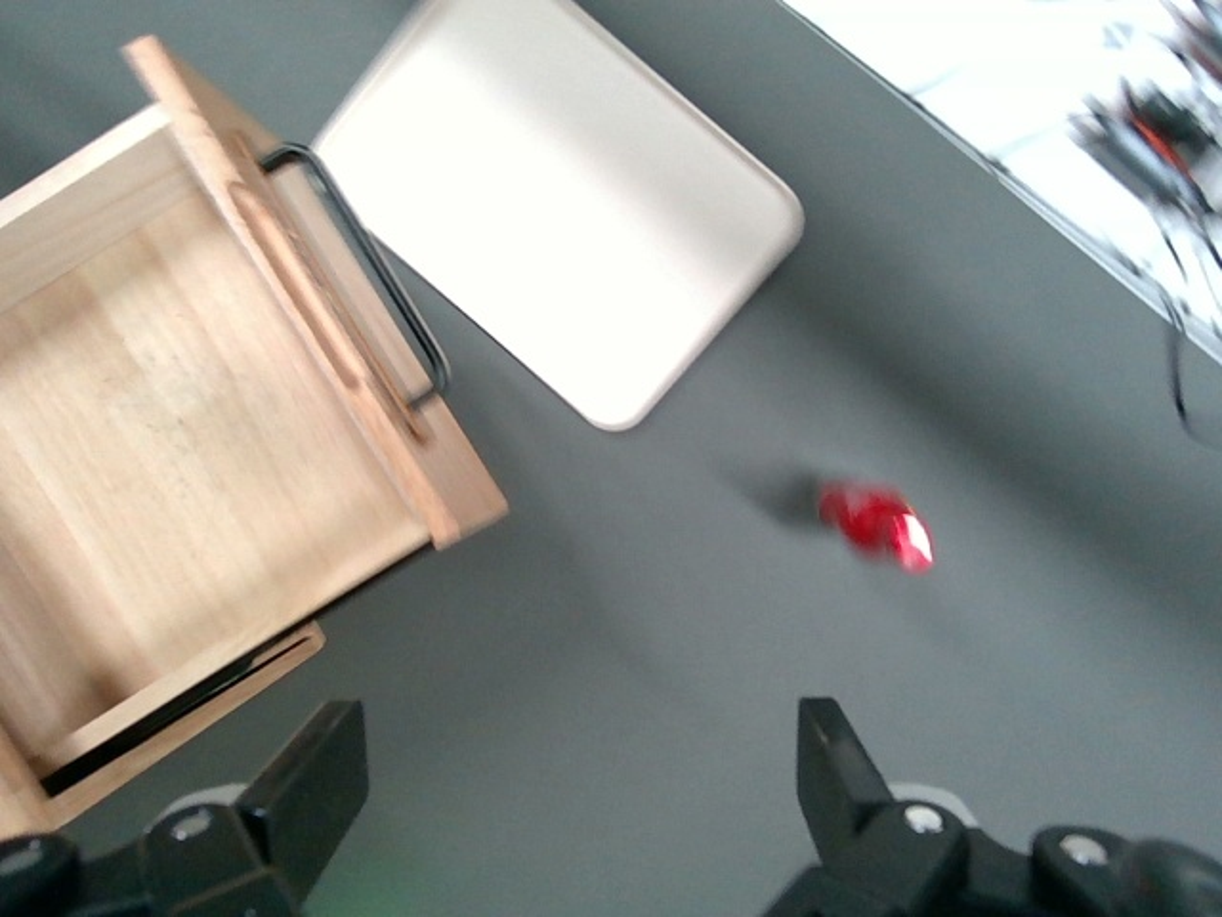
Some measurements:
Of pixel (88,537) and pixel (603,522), pixel (88,537) is higher.
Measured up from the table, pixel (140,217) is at 242mm.
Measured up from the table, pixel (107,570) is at 236mm.
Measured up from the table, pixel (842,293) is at 0mm.
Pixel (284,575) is 235mm above the table.
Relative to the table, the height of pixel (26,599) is 243mm.
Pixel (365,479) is 229mm above the table.
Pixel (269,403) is 230mm above the table.
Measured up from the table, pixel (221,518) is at 233mm.
